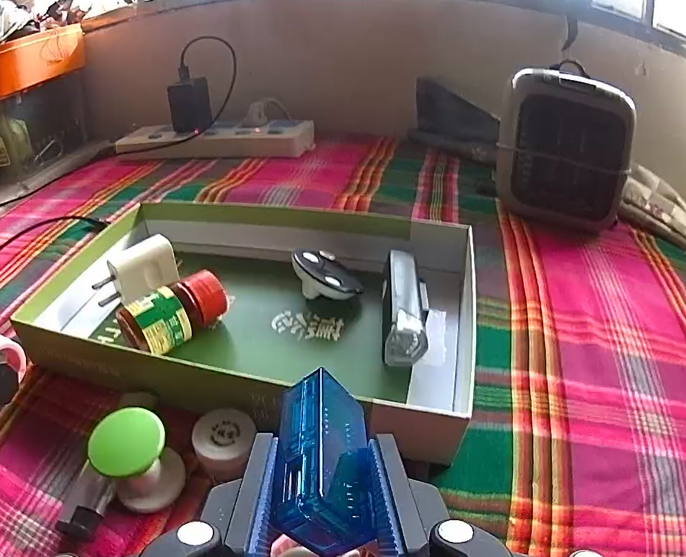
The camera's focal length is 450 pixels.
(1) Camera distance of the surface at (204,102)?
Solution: About 517mm from the camera.
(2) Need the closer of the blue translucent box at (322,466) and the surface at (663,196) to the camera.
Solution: It's the blue translucent box at (322,466).
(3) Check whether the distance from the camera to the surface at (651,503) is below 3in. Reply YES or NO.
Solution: NO
